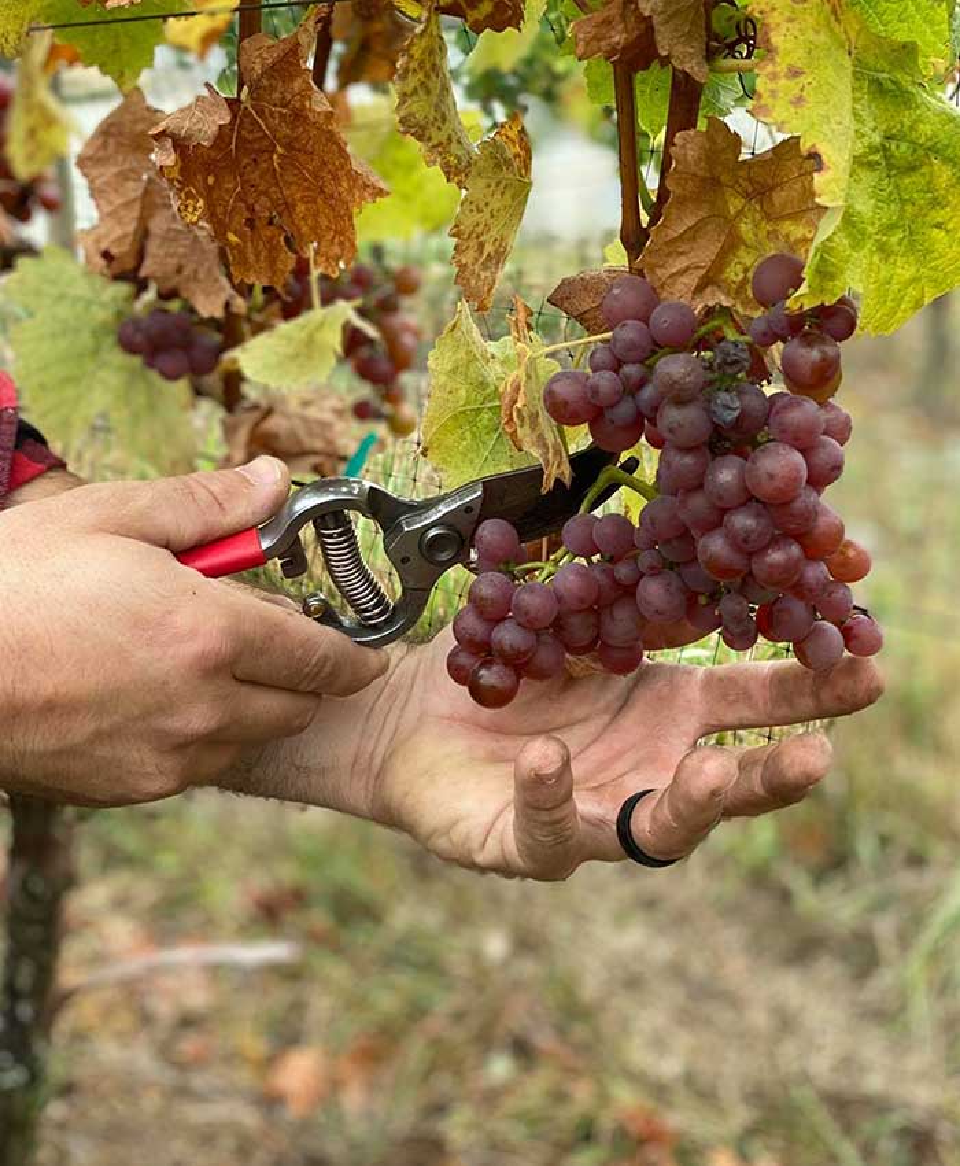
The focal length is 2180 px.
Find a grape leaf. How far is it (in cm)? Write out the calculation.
Location: (268, 166)
Endpoints: (240, 45), (322, 270)
Apparent size = sqrt((322 - 240)^2 + (270 - 45)^2) = 239 px
True size: about 7.1 cm
Distance = focal length * true size / apparent size = 2180 * 7.1 / 239 = 64.8 cm
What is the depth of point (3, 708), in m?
0.64
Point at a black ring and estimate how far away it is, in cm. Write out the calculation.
Location: (630, 837)
Endpoints: (624, 803), (654, 869)
Apparent size = sqrt((654 - 624)^2 + (869 - 803)^2) = 72 px
True size: about 2.1 cm
Distance = focal length * true size / apparent size = 2180 * 2.1 / 72 = 63.6 cm
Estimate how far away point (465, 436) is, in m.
0.66
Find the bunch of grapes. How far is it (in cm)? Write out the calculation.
Location: (702, 506)
Endpoints: (505, 704), (850, 305)
Apparent size = sqrt((850 - 505)^2 + (704 - 305)^2) = 527 px
True size: about 14.2 cm
Distance = focal length * true size / apparent size = 2180 * 14.2 / 527 = 58.7 cm
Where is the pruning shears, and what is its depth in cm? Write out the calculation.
Location: (403, 537)
Endpoints: (181, 561), (634, 467)
Apparent size = sqrt((634 - 181)^2 + (561 - 467)^2) = 463 px
True size: about 14.1 cm
Distance = focal length * true size / apparent size = 2180 * 14.1 / 463 = 66.4 cm
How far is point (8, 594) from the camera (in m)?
0.64
